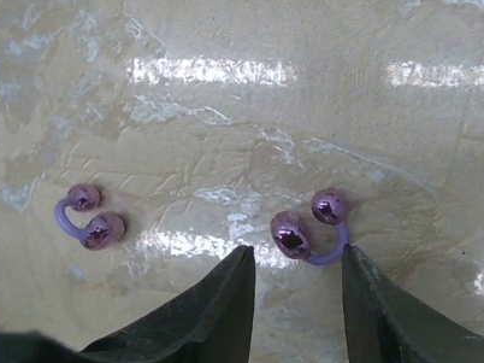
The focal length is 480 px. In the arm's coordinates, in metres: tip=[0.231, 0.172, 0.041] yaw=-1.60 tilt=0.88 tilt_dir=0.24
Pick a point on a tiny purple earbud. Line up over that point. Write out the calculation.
Tiny purple earbud: at (105, 228)
Spot straight below the gripper: (317, 245)
Error right in the image ≈ -0.087 m
Error up in the image ≈ 0.004 m
Image right, in the arm's axes = (cos(yaw), sin(yaw)) = (cos(-1.60), sin(-1.60)) = (-0.029, -1.000)
Image up, in the arm's axes = (-sin(yaw), cos(yaw)) = (1.000, -0.029)
Move = error right × image right + error up × image up = -0.087 × (-0.029, -1.000) + 0.004 × (1.000, -0.029) = (0.007, 0.087) m
New position = tip + move = (0.231, 0.172) + (0.007, 0.087) = (0.238, 0.259) m
Length of the move = √(0.007² + 0.087²) = 0.087 m
Lined up already (within 0.02 m)? 0.087 ≥ 0.02, so no
